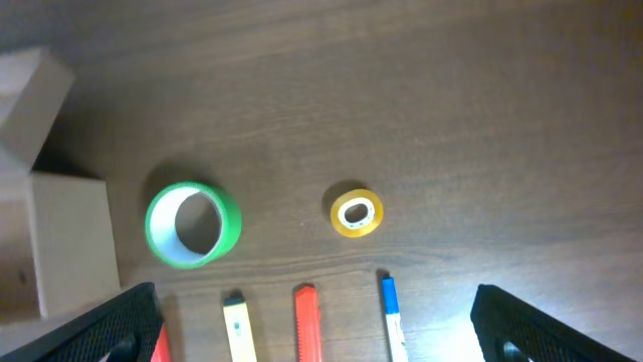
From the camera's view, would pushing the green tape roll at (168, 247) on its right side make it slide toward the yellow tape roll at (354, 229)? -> no
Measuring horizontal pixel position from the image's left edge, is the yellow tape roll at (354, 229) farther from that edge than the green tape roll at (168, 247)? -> yes
